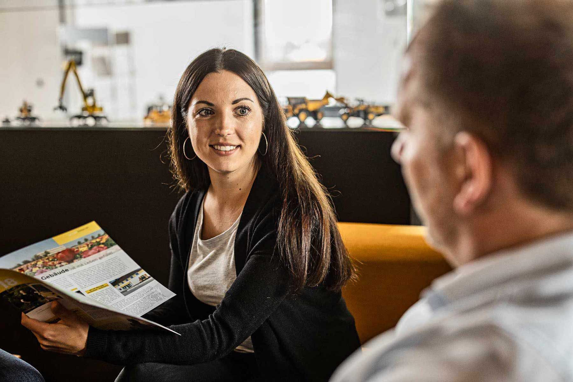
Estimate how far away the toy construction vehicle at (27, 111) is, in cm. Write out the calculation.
Edges: (18, 107), (38, 120)
Physical size: about 9.8 cm
Apparent size = sqrt((38 - 18)^2 + (120 - 107)^2) = 24 px
Focal length: about 560 px
Distance from the camera = focal length * physical size / apparent size = 560 * 9.8 / 24 = 228.7 cm
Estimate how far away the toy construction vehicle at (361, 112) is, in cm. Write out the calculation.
Edges: (341, 109), (387, 113)
Physical size: about 16.2 cm
Apparent size = sqrt((387 - 341)^2 + (113 - 109)^2) = 46 px
Distance from the camera = focal length * physical size / apparent size = 560 * 16.2 / 46 = 197.2 cm
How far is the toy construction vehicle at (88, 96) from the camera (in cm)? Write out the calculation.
Edges: (69, 59), (108, 121)
Physical size: about 31.2 cm
Apparent size = sqrt((108 - 69)^2 + (121 - 59)^2) = 73 px
Distance from the camera = focal length * physical size / apparent size = 560 * 31.2 / 73 = 239.3 cm
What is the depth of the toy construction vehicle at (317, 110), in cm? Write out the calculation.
Edges: (286, 114), (347, 104)
Physical size: about 21.7 cm
Apparent size = sqrt((347 - 286)^2 + (114 - 104)^2) = 62 px
Distance from the camera = focal length * physical size / apparent size = 560 * 21.7 / 62 = 196.0 cm
